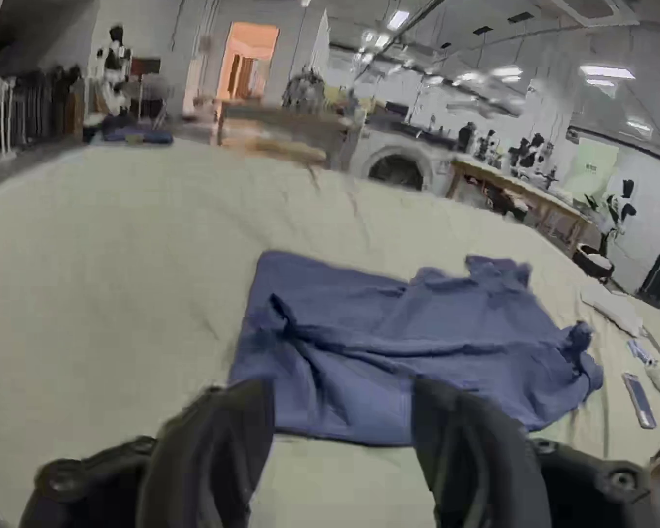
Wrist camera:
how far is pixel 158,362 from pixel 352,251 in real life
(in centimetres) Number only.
38.0
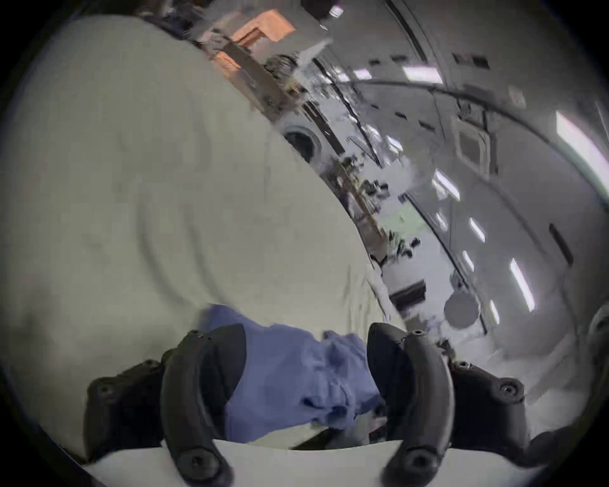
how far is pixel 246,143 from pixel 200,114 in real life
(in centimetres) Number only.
15.8
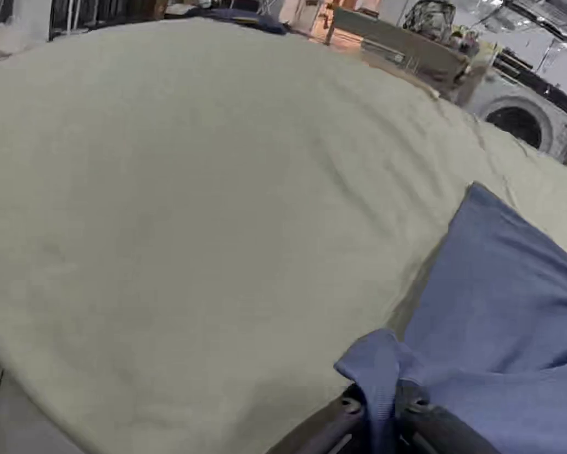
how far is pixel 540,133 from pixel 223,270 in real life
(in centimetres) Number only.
174.1
